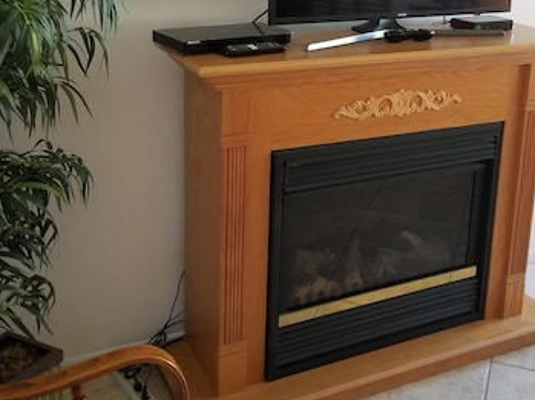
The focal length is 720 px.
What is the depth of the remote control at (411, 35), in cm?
211.1
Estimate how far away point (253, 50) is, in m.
1.810
